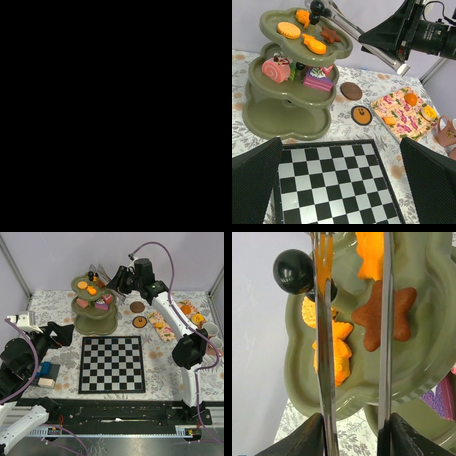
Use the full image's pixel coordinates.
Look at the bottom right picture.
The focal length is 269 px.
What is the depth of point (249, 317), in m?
0.635
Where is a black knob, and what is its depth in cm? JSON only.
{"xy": [293, 270], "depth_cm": 17.4}
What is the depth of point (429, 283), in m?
0.175
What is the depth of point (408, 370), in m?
0.175
